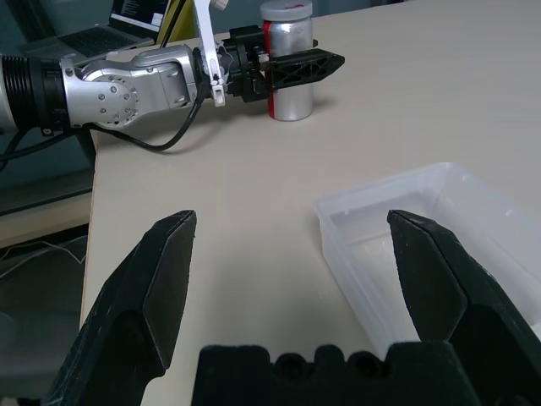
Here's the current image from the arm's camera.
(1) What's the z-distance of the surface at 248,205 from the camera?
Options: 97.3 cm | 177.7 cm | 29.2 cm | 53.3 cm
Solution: 29.2 cm
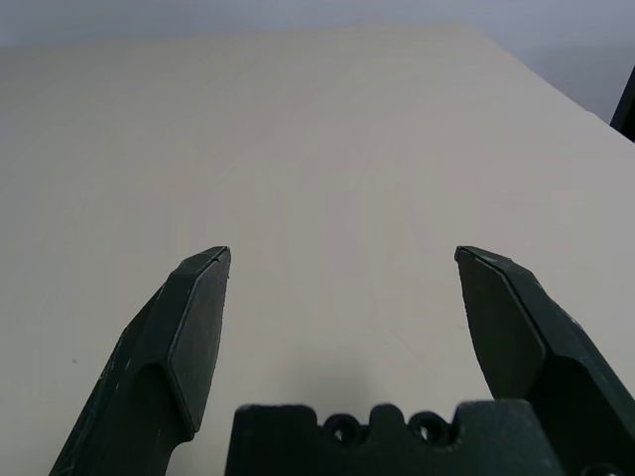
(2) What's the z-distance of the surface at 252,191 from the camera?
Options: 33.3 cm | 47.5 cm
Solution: 33.3 cm
